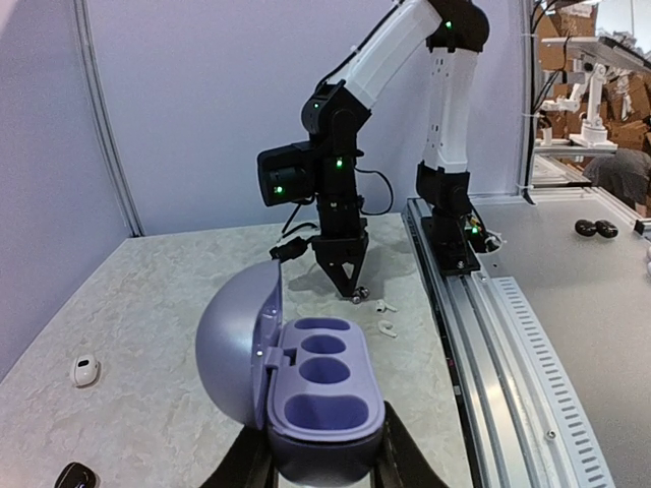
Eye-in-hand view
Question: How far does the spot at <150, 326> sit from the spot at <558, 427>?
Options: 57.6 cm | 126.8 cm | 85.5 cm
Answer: 57.6 cm

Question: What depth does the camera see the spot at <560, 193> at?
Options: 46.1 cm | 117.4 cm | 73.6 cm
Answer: 73.6 cm

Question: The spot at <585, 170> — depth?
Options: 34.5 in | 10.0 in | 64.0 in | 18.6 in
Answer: 34.5 in

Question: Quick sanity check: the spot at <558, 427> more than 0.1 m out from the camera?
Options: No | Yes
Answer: Yes

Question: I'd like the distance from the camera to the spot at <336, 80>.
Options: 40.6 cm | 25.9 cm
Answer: 40.6 cm

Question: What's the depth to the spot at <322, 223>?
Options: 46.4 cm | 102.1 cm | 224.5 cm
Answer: 46.4 cm

